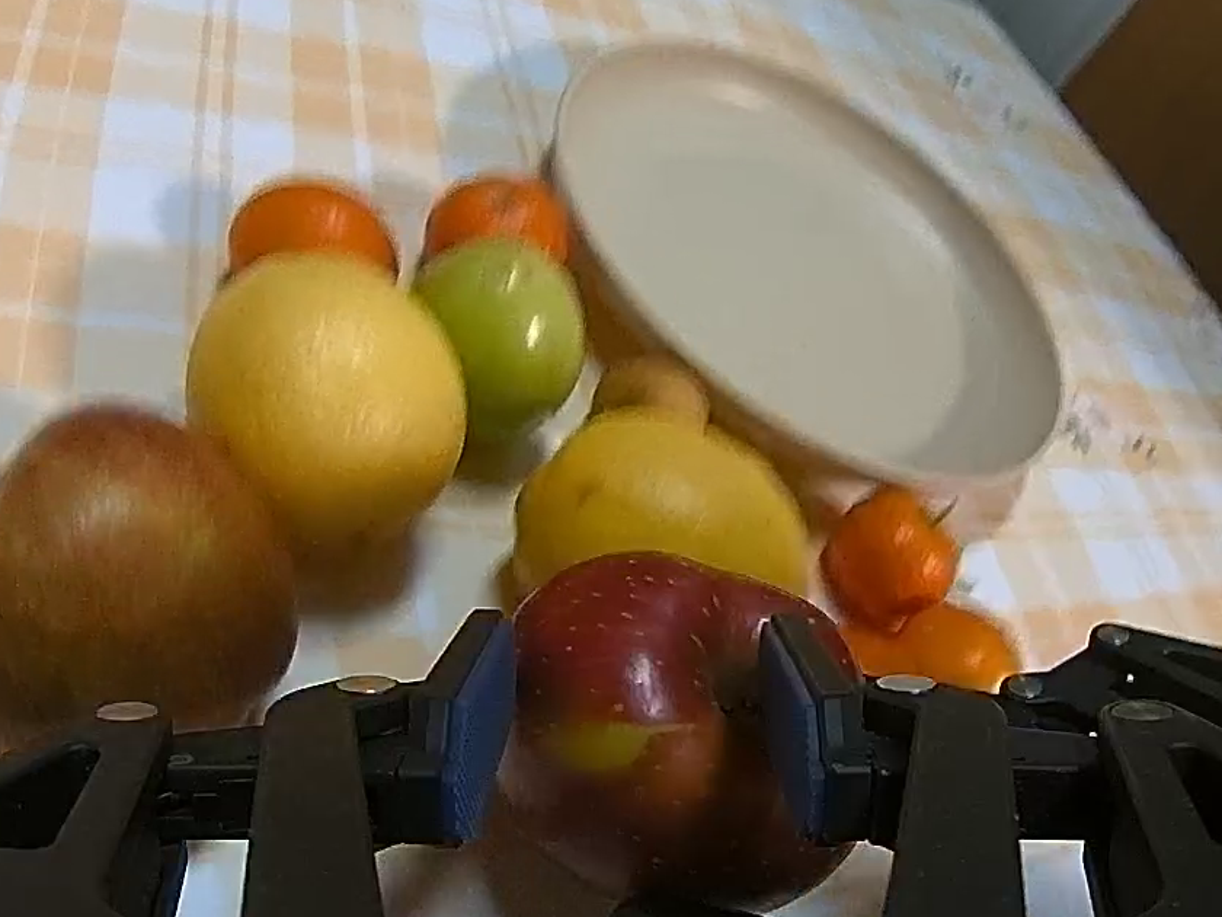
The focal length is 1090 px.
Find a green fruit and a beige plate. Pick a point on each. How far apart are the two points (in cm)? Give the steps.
Green fruit: at (504, 299), depth ~ 23.2 cm
Beige plate: at (795, 253), depth ~ 36.4 cm
Offset in the image plane ~ 8.7 cm
Depth offset = 36.4 - 23.2 = 13.2 cm
Total distance = sqrt(offset in the image plane**2 + depth offset**2) = sqrt(8.7**2 + 13.2**2) = 15.8 cm
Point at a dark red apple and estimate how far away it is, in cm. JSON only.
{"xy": [633, 766], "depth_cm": 14.0}
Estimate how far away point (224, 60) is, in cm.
30.1
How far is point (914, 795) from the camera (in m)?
0.082
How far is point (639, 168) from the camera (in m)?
0.348
